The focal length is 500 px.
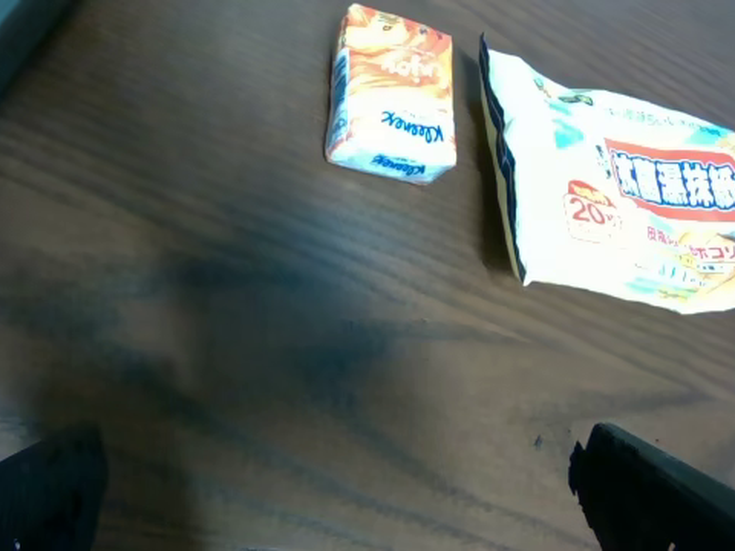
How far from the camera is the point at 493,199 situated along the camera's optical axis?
0.820ft

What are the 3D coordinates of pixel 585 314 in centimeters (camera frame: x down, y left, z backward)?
(1.9, -10.7, -25.1)

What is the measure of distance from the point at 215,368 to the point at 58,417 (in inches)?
1.97

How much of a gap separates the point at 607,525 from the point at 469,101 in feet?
0.737

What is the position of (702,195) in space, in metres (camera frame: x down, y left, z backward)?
(-0.041, -0.171, -0.262)

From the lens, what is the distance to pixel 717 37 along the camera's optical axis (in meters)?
0.400

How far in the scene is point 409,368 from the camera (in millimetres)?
203

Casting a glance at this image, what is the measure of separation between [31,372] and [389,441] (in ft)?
0.411

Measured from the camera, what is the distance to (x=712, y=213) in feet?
0.854

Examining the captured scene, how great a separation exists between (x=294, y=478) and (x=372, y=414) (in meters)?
0.038

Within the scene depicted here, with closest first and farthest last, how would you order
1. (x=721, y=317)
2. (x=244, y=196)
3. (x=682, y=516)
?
(x=682, y=516) < (x=244, y=196) < (x=721, y=317)

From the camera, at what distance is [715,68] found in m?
0.382

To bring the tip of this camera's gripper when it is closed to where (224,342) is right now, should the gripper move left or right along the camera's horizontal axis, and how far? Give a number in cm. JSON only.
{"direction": "left", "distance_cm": 4.5}

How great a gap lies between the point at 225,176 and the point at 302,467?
4.52 inches

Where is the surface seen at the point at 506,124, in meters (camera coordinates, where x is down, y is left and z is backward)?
(-0.069, -0.063, -0.230)

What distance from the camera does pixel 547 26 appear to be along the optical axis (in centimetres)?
31.6

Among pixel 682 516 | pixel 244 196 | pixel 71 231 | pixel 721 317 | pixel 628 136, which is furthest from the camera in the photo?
pixel 721 317

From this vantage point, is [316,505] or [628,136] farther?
[628,136]

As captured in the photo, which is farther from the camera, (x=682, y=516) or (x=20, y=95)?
(x=20, y=95)

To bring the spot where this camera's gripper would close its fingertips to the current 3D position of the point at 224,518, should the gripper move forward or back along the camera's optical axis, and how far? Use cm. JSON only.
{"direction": "forward", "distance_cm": 6.4}

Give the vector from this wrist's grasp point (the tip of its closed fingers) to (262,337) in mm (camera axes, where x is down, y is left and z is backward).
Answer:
(-11, 33, -87)

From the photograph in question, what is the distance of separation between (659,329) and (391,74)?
0.191m

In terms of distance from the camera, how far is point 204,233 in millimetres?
186

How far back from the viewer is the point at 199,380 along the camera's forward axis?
169 millimetres

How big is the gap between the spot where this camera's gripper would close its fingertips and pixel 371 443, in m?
0.097

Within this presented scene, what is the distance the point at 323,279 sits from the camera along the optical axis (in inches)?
7.86

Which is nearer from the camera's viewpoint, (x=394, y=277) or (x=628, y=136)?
(x=394, y=277)
